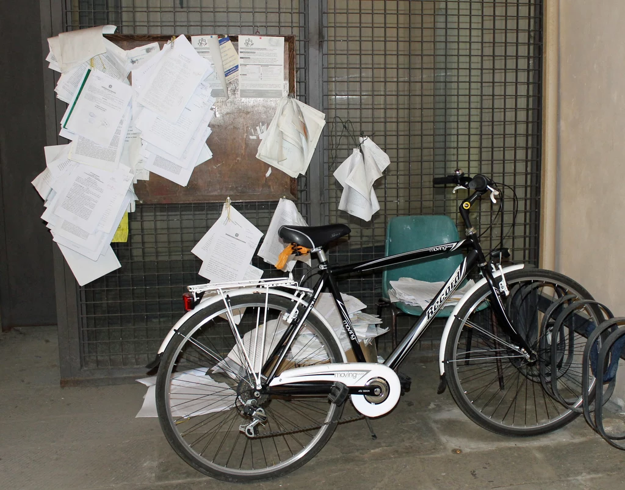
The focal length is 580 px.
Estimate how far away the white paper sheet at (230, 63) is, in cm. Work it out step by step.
Opposite edges: (226, 36), (234, 79)
True span ≈ 23.8 cm
Span in pixels = √((234 − 226)² + (79 − 36)²) = 44 px
Distance from the camera = focal length × true span / span in pixels = 580 × 23.8 / 44 = 313.7 cm
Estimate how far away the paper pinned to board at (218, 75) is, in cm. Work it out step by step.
Opposite edges: (203, 35), (215, 97)
True span ≈ 34.2 cm
Span in pixels = √((215 − 203)² + (97 − 35)²) = 63 px
Distance from the camera = focal length × true span / span in pixels = 580 × 34.2 / 63 = 314.9 cm
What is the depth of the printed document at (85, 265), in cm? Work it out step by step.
Opposite edges: (59, 244), (80, 286)
True span ≈ 26.1 cm
Span in pixels = √((80 − 59)² + (286 − 244)²) = 47 px
Distance from the camera = focal length × true span / span in pixels = 580 × 26.1 / 47 = 322.1 cm
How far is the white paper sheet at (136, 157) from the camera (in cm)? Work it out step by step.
Opposite edges: (130, 125), (143, 180)
True span ≈ 31.0 cm
Span in pixels = √((143 − 130)² + (180 − 125)²) = 57 px
Distance from the camera = focal length × true span / span in pixels = 580 × 31.0 / 57 = 315.4 cm
